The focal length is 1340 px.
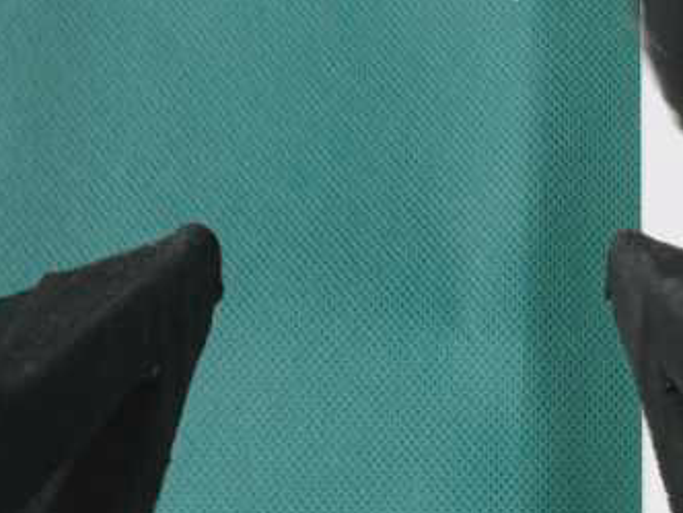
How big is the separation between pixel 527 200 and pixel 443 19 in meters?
0.040

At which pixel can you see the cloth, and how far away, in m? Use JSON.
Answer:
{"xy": [412, 268], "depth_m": 0.252}

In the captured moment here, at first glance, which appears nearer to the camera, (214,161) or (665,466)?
(665,466)

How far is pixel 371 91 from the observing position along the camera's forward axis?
0.259 metres

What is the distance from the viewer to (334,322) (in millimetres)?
250

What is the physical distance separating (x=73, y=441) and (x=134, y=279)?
0.023 metres

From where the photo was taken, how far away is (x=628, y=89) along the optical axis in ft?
0.851

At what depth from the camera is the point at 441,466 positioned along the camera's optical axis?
0.804 feet

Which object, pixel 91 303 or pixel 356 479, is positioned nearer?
pixel 91 303

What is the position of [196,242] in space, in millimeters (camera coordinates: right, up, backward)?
(-16, 2, -146)

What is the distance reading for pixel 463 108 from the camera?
0.259 metres

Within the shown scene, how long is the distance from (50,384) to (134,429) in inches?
1.18

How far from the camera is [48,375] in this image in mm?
103

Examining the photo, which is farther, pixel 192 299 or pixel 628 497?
pixel 628 497

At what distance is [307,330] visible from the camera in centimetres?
25.0

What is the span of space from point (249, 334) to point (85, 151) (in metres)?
0.047

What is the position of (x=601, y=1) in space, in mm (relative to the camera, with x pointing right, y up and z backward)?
(52, 51, -263)

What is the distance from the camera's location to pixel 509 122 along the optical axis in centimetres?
25.8
